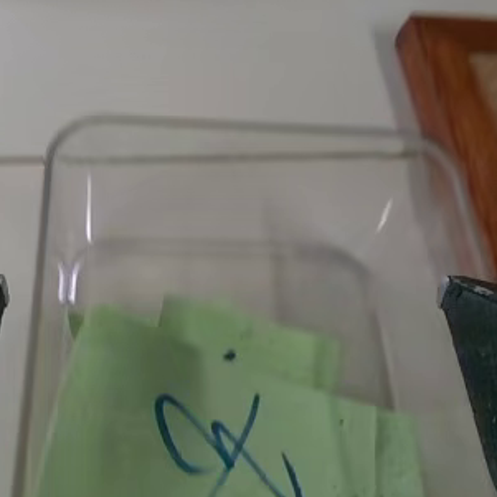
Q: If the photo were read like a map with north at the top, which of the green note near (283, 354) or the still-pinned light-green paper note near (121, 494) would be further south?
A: The still-pinned light-green paper note
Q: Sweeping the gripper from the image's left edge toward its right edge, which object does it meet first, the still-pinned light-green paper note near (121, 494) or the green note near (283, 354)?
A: The still-pinned light-green paper note
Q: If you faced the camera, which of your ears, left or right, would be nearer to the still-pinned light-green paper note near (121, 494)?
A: Right
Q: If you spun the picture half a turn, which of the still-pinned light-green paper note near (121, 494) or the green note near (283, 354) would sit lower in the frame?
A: The green note
